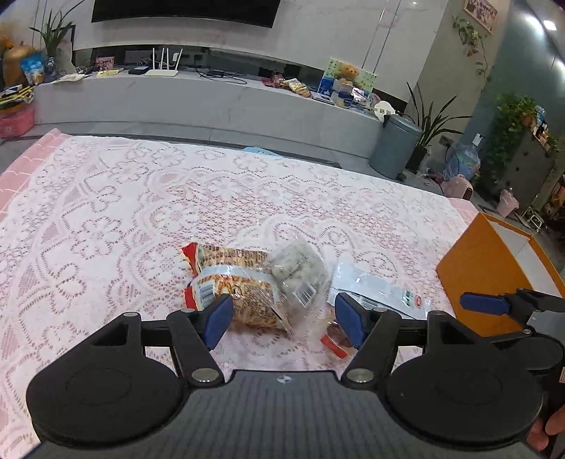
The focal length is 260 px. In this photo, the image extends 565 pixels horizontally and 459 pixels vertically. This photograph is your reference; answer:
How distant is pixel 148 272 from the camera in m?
0.233

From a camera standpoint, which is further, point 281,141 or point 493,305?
point 281,141

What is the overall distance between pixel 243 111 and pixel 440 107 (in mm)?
1548

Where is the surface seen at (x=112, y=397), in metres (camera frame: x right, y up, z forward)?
(-0.041, -0.039, 0.044)

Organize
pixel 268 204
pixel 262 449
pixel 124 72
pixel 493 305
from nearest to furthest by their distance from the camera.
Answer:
1. pixel 262 449
2. pixel 493 305
3. pixel 268 204
4. pixel 124 72

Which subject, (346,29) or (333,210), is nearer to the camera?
(333,210)

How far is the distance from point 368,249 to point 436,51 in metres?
2.065

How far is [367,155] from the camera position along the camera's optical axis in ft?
5.706

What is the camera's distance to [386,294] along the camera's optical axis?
279 mm

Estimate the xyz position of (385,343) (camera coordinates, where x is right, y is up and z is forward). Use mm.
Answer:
(33, -35, 75)

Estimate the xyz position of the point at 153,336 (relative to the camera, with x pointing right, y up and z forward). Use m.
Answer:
(-0.050, -0.038, 0.087)

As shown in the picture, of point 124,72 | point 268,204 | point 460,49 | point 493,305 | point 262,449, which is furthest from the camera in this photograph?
point 460,49

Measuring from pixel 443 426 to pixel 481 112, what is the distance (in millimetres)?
2732

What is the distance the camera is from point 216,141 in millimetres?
1386

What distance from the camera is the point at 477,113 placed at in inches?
67.81

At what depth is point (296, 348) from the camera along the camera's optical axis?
21.9 centimetres

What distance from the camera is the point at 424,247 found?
39.6cm

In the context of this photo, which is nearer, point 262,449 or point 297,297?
point 262,449

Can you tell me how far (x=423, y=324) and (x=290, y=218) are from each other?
0.900ft

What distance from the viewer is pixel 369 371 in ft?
0.204

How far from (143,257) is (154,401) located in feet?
0.747

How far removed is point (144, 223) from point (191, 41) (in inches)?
64.25

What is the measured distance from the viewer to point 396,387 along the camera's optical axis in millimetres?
52
